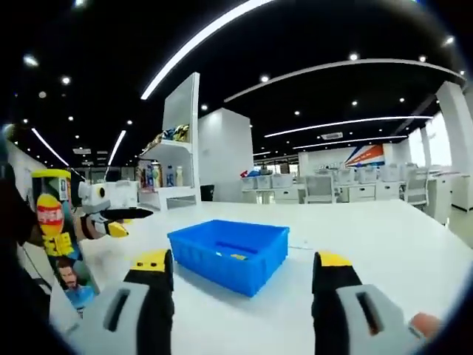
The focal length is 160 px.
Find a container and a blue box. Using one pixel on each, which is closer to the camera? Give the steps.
Container: at (281, 180), depth ≈ 260.4 cm
Blue box: at (245, 274), depth ≈ 19.1 cm
Depths: 19.1 < 260.4
Closer to the camera: blue box
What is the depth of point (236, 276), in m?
0.20
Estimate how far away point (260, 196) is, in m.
2.80
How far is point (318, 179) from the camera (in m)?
2.07
